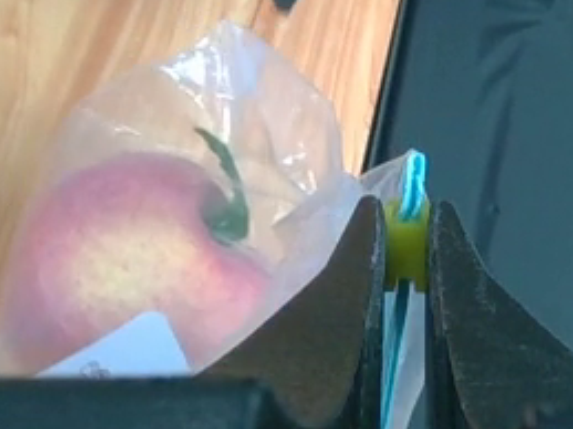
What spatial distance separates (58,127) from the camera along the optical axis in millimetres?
356

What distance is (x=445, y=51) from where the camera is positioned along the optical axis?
421 mm

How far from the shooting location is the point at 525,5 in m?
0.442

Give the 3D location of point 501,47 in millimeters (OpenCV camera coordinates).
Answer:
(111, -86, 432)

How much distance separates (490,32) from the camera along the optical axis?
0.432m

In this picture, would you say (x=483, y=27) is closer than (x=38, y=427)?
No

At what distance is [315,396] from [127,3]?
32.8cm

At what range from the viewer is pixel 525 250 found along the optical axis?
41.1 centimetres

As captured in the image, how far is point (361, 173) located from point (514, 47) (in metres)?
0.114

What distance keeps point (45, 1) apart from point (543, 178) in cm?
24.5

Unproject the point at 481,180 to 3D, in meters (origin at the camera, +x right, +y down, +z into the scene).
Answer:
(0.094, -0.016, 0.411)

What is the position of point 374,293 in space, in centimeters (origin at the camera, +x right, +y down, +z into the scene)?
(1.1, 0.9, 10.5)

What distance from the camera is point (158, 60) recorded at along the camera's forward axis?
14.73 inches

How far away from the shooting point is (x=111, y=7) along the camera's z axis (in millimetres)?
373

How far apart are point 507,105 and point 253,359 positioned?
36.6 centimetres

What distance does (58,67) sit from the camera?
361 millimetres

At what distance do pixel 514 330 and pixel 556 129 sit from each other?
0.365 metres

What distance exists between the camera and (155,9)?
0.380 m
